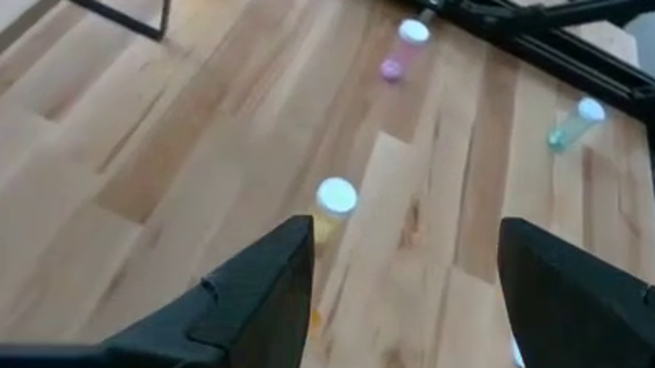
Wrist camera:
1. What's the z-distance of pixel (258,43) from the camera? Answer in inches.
19.4 in
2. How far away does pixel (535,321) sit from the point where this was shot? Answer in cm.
8.8 cm
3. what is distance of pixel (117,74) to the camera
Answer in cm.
42.9 cm
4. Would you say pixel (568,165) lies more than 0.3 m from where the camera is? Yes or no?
yes
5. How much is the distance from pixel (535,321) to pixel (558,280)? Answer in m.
0.012 m
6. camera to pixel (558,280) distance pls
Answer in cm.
7.9 cm
